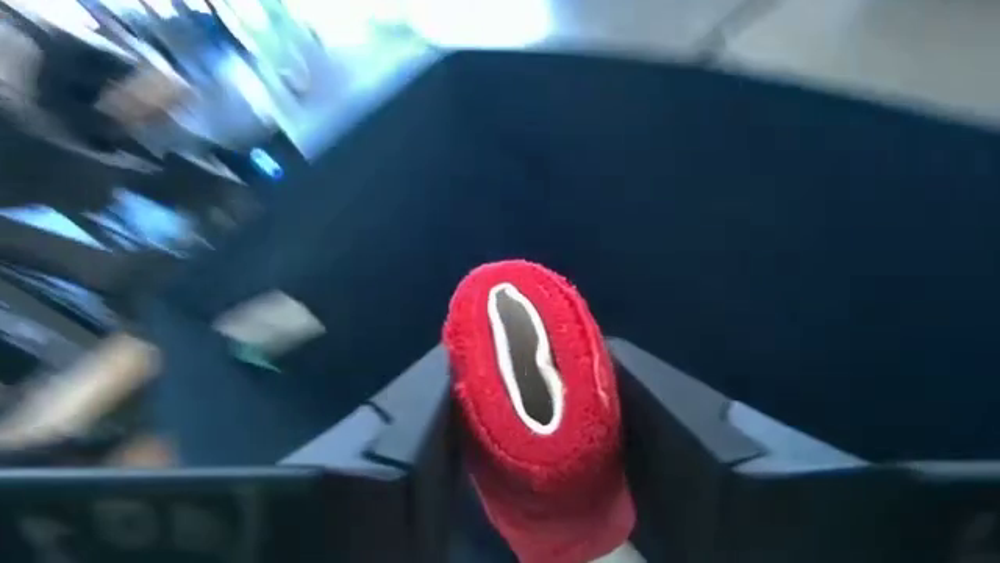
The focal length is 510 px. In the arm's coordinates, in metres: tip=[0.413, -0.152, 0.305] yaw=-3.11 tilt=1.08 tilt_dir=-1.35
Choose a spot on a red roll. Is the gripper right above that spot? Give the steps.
Red roll: at (524, 368)
Where the gripper would land: (546, 369)
Offset right in the image ≈ 0.001 m
Offset up in the image ≈ -0.011 m
Image right, in the arm's axes = (cos(yaw), sin(yaw)) = (cos(-3.11), sin(-3.11)) = (-1.000, -0.032)
Image up, in the arm's axes = (-sin(yaw), cos(yaw)) = (0.032, -1.000)
Move = offset right · image right + offset up · image up = 0.001 · (-1.000, -0.032) + (-0.011) · (0.032, -1.000) = (-0.001, 0.011) m
New position = tip + move = (0.413, -0.152) + (-0.001, 0.011) = (0.412, -0.141) m
Length of the move = √((-0.001)² + 0.011²) = 0.011 m
Lined up (within 0.02 m)? 0.011 < 0.02, so yes
